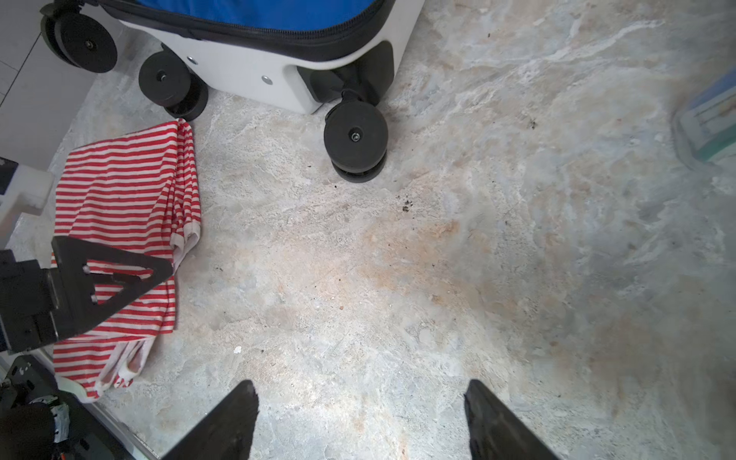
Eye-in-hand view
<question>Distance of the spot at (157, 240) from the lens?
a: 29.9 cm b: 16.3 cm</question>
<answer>a</answer>
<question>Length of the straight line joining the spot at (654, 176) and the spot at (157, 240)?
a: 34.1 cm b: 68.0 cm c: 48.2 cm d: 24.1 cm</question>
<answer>c</answer>
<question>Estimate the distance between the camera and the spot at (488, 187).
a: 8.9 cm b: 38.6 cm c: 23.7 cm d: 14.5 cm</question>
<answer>c</answer>
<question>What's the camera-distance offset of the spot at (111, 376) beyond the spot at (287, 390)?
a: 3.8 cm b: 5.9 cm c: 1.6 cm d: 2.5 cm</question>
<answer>a</answer>
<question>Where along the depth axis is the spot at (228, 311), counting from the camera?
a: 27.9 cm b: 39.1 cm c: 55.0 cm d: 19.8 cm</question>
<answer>a</answer>
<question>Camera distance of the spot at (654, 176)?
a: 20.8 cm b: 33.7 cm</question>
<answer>a</answer>
